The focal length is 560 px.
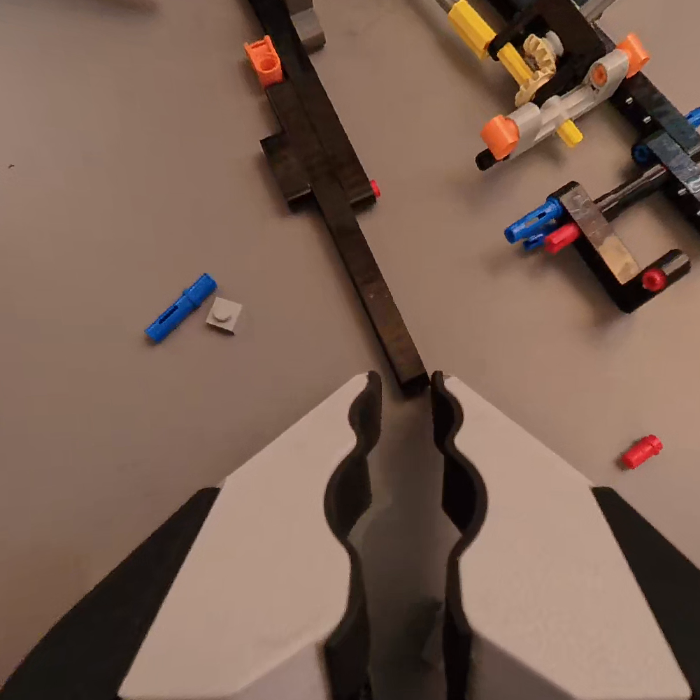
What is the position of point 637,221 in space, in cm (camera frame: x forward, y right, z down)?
(16.5, 8.5, -3.6)

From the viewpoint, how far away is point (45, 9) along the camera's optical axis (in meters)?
0.210

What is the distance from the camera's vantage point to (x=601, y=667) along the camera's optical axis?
2.31 inches

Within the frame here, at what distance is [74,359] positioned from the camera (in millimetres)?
170

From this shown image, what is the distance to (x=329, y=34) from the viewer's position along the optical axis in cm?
19.6

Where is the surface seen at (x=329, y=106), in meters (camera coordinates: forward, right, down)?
(0.181, -0.004, -0.069)

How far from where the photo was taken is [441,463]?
0.488 ft

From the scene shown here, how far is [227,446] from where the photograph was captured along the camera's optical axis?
157 millimetres

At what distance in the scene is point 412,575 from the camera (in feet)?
0.459

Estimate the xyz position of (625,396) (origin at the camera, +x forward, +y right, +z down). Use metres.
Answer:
(0.149, 0.077, 0.014)

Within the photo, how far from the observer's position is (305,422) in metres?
0.110

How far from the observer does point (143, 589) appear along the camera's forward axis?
7.5 cm
